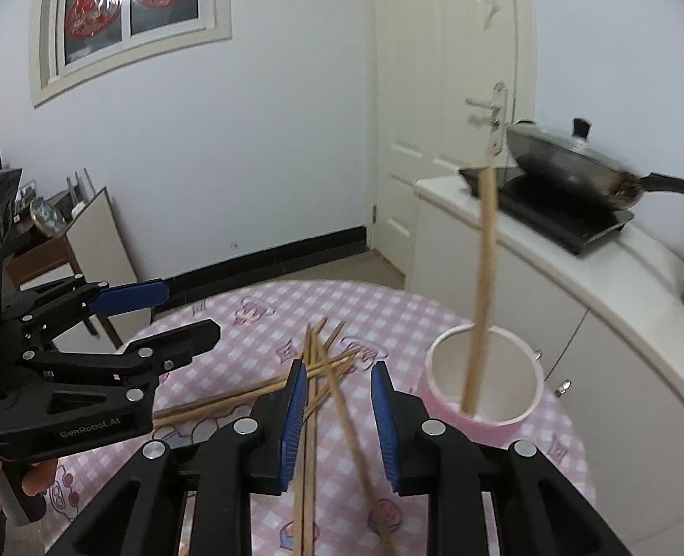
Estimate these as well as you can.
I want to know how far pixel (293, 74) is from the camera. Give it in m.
About 1.245 meters.
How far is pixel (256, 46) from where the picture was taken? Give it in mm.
Pixel (256, 46) sits about 1097 millimeters away.
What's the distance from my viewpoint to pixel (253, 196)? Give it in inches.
Looks like 59.5 inches.
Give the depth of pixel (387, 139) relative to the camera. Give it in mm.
About 1428 millimeters from the camera.
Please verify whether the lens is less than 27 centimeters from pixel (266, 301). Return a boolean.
false
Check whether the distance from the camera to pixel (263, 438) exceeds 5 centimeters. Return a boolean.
true
